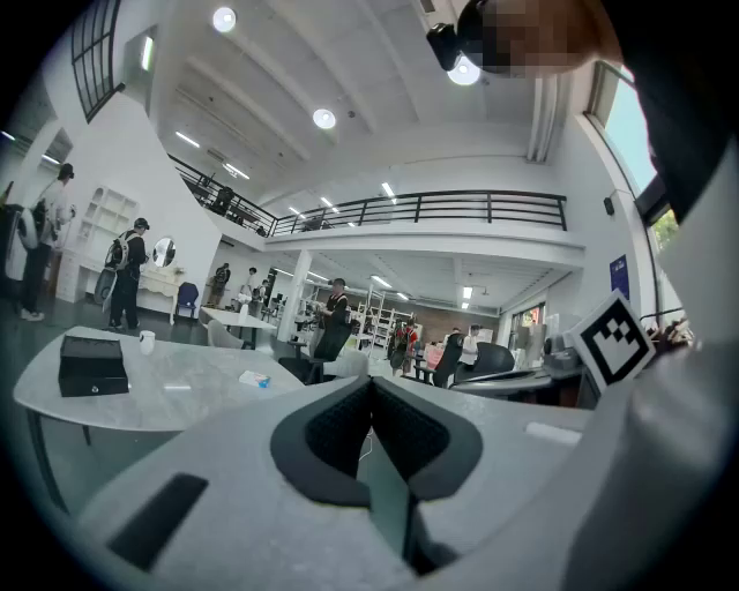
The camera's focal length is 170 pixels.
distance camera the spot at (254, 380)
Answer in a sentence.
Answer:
The range from the camera to the spot at (254, 380) is 0.69 meters.
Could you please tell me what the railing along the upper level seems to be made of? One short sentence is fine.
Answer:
It seems to be made of black-painted metal.
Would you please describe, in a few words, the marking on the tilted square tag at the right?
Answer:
Black-and-white blocky marker pattern
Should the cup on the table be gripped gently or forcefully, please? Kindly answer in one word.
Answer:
Gently
